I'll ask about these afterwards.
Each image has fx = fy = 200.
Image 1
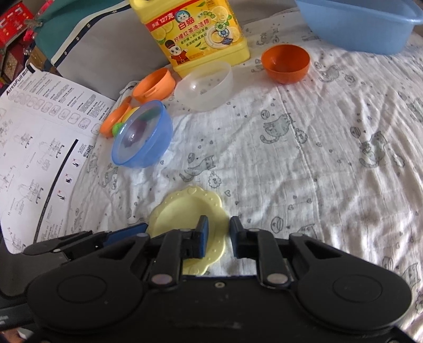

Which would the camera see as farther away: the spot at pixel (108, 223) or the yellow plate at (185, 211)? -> The spot at pixel (108, 223).
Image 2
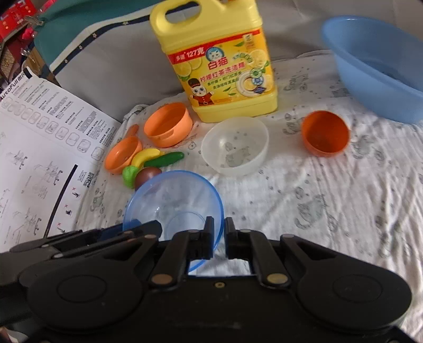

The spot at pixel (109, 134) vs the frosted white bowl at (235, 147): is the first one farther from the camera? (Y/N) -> Y.
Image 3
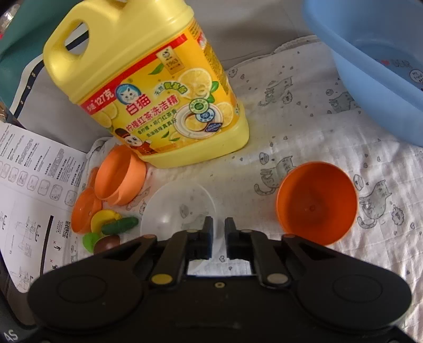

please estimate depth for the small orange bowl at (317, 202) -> Approximately 156 mm.
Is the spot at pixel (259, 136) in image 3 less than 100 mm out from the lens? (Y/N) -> N.
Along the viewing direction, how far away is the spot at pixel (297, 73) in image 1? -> Approximately 202 mm.
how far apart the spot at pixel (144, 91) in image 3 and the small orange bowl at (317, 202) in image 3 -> Approximately 176 mm.
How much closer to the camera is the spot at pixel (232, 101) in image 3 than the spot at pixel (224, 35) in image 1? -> 84 mm.
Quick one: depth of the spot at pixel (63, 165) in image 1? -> Approximately 392 mm.
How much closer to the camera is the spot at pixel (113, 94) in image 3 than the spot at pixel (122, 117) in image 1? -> 206 mm.
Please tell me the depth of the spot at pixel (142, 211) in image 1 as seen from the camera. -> Approximately 224 mm.
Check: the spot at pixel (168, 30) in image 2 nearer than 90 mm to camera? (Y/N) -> N.
